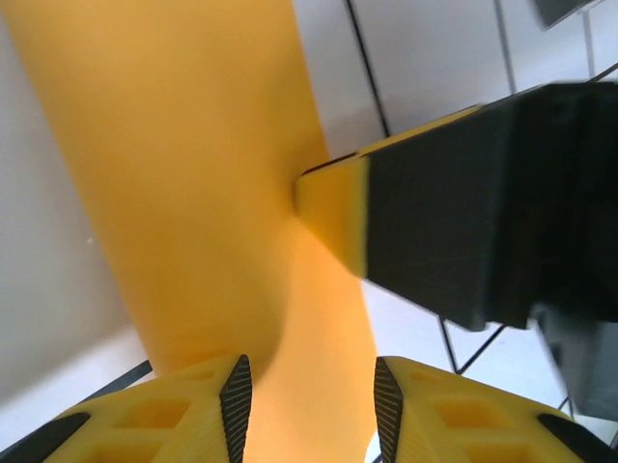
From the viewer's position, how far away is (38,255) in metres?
0.097

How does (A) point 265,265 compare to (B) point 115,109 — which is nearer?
(B) point 115,109

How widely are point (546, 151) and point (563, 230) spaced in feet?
0.067

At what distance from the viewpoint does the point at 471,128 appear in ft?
0.292

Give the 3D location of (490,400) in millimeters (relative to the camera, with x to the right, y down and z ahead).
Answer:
(33, 30, 68)

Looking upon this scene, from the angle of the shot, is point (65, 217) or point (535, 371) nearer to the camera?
point (65, 217)

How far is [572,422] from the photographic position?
6.1 cm

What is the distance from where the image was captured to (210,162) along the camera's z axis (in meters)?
0.117

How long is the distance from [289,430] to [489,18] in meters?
0.215

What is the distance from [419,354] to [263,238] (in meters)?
0.103

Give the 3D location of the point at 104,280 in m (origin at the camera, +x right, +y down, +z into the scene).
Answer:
(-0.057, 0.013, 0.106)

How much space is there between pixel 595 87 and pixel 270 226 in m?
0.094

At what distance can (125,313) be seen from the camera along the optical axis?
109 millimetres

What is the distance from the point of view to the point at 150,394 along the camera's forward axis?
0.230 ft

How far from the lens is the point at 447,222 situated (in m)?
0.097

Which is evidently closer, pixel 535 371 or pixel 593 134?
pixel 593 134

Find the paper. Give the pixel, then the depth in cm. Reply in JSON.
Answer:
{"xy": [193, 174], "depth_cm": 11.4}

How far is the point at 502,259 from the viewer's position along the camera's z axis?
0.324ft
